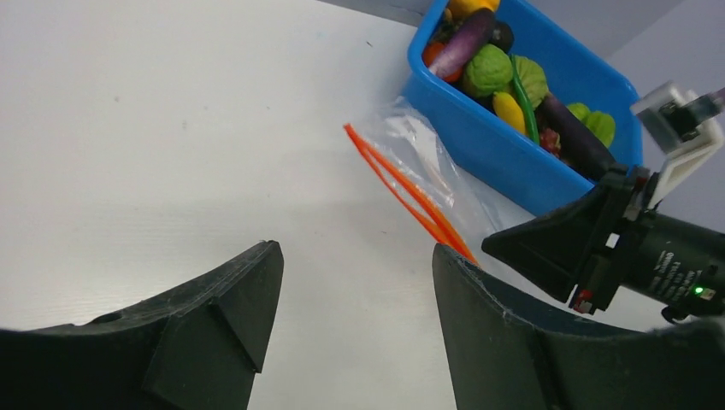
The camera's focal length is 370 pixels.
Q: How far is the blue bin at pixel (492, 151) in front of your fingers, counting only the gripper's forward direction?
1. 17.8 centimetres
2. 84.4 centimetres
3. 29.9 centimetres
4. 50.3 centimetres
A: 3
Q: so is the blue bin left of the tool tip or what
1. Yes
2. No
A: 2
